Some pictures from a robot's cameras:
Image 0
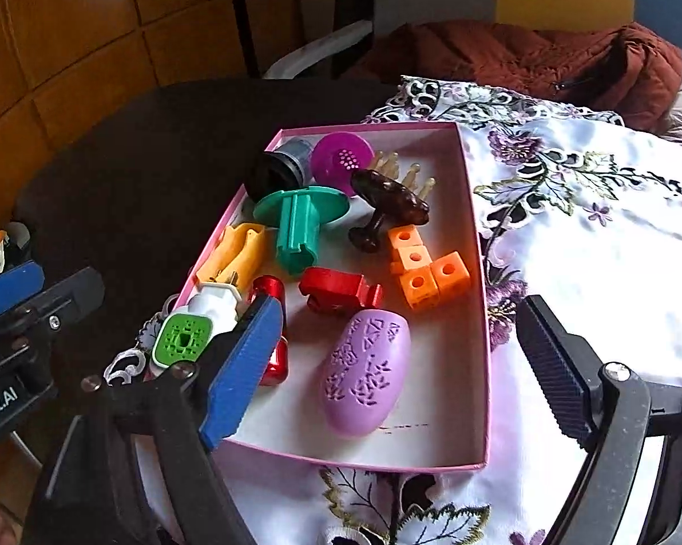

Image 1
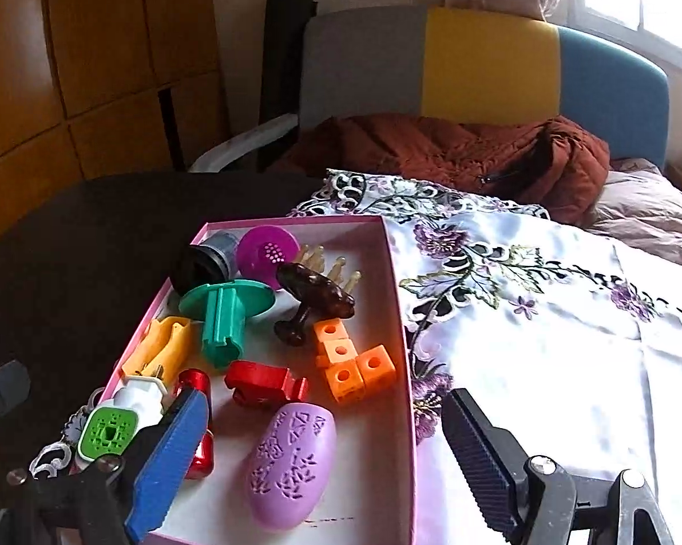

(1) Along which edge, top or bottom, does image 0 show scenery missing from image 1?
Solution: bottom
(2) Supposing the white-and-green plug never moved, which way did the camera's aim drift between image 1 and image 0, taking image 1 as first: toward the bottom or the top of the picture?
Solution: the bottom
